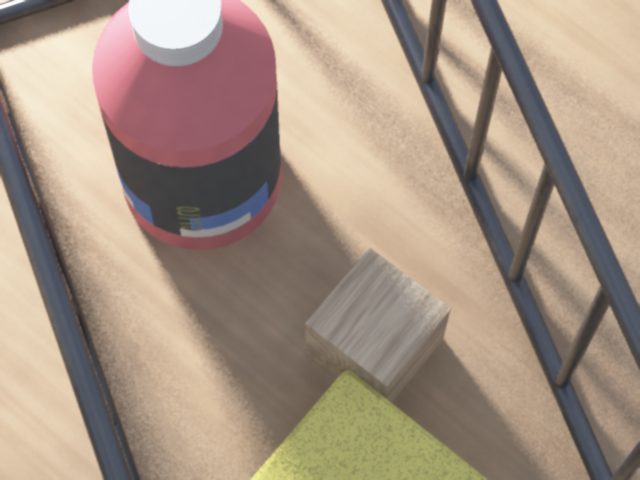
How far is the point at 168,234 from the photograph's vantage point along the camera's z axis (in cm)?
67.5

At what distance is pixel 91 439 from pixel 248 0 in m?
0.260

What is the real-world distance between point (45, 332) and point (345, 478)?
137 millimetres

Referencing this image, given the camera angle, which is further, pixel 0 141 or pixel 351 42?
pixel 351 42

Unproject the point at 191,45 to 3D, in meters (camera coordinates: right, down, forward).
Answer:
(-0.042, -0.063, 0.557)

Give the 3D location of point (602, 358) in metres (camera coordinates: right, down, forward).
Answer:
(0.110, 0.046, 0.670)

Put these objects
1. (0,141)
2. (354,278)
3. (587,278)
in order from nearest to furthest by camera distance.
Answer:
(0,141), (354,278), (587,278)

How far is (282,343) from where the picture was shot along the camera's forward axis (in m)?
0.672

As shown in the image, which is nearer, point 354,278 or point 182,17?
point 182,17

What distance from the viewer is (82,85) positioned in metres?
0.710

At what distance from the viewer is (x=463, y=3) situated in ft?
2.375

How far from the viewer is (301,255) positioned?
68.5cm

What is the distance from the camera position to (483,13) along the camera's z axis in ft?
1.886

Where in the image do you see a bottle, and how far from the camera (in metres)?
(191, 117), 0.584 metres

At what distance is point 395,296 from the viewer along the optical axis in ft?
2.095

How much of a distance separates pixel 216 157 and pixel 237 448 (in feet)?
0.400

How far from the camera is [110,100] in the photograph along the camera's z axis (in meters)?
0.593

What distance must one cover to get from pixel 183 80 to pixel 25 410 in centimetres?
16.2
